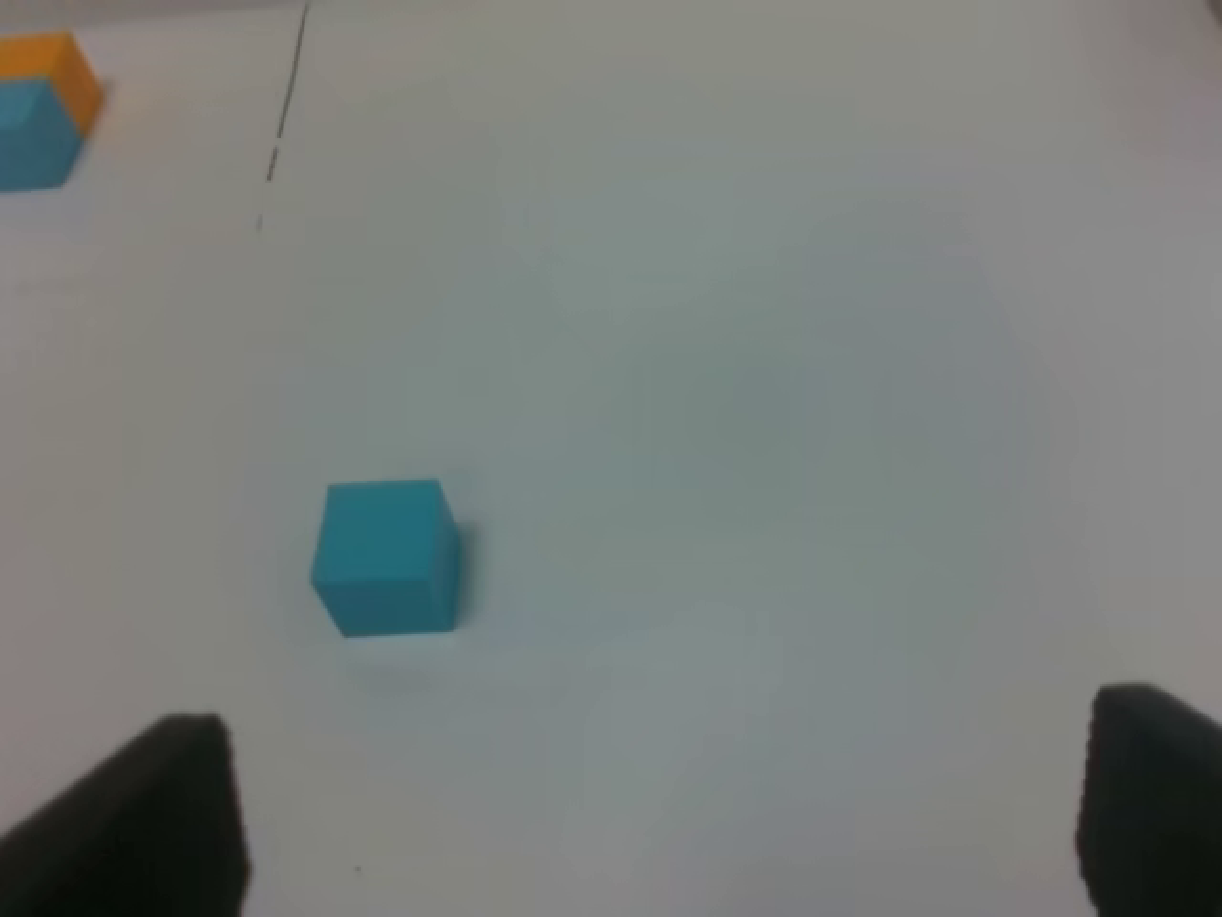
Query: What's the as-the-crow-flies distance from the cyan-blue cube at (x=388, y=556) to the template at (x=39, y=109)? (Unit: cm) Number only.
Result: 36
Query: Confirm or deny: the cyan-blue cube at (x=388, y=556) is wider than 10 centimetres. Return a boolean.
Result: false
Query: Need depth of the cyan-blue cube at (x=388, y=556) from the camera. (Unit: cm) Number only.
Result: 39
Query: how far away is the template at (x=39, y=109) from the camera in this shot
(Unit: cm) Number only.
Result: 59
